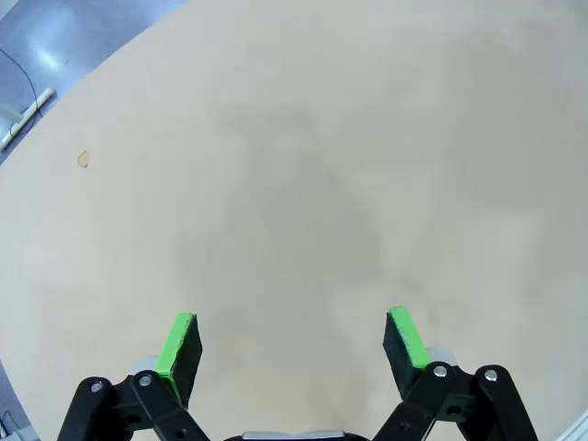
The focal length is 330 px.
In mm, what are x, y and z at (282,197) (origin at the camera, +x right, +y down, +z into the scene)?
(-9, -18, 262)

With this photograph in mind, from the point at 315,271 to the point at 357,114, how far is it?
0.132 metres

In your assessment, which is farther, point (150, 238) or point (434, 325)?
point (150, 238)

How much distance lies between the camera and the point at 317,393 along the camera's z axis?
0.783 feet

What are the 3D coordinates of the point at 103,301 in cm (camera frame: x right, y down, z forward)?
(-17.4, 7.3, 26.7)

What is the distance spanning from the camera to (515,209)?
241mm

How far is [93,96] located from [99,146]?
65 mm

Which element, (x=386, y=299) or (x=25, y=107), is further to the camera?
(x=25, y=107)

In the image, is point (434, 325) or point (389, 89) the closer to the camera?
point (434, 325)

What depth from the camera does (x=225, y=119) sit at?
276 millimetres

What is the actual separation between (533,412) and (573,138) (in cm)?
26.6

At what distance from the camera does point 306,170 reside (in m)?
0.263

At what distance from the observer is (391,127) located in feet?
0.854

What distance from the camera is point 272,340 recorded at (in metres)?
0.248

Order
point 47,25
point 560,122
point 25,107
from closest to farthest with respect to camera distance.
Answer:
point 560,122 → point 25,107 → point 47,25

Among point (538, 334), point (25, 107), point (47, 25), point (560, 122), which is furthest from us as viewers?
point (47, 25)

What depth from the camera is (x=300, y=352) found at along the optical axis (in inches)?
9.63

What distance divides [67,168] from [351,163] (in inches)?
11.10

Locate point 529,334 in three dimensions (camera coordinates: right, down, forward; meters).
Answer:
(0.202, 0.097, 0.225)

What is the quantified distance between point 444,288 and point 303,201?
0.428ft

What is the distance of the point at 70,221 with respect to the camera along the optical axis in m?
0.281

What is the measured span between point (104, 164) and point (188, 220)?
11.1cm

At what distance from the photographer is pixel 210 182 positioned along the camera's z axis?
0.270m
